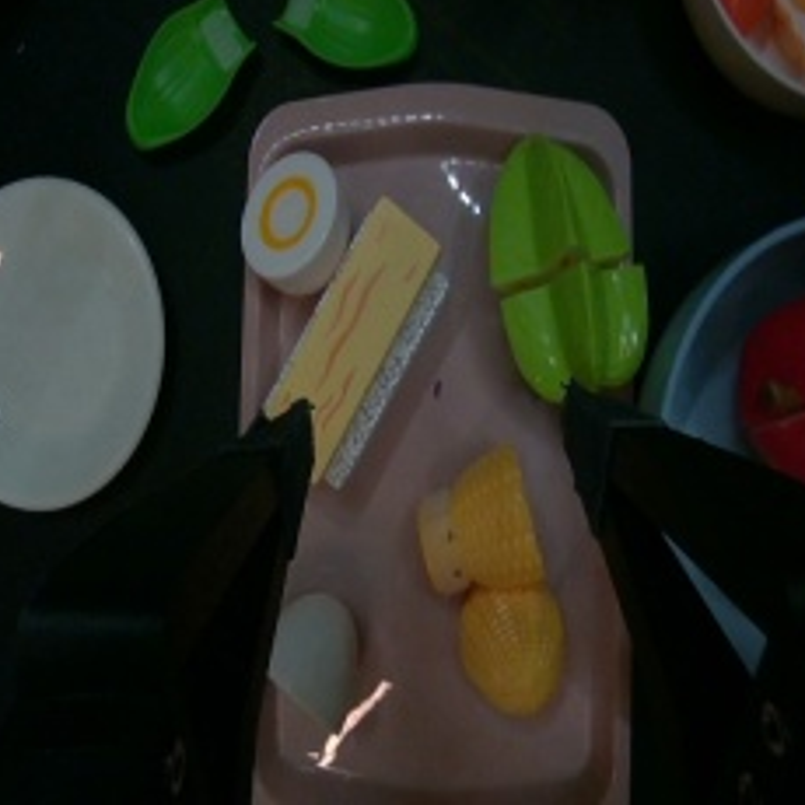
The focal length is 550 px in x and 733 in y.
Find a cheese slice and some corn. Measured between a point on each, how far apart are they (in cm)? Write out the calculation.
Cheese slice: pixel (351, 330), depth ≈ 20.1 cm
Corn: pixel (509, 642), depth ≈ 19.7 cm
Offset in the image plane ≈ 10.2 cm
Depth offset = 20.1 − 19.7 = 0.4 cm
Distance = √(offset in the image plane² + depth offset²) = √(10.2² + 0.4²) = 10.2 cm
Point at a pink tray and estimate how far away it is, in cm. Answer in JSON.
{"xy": [439, 148], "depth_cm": 23.2}
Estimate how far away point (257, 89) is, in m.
0.24
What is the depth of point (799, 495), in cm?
8.6
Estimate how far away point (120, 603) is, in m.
0.07
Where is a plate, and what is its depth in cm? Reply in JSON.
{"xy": [61, 316], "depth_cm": 23.4}
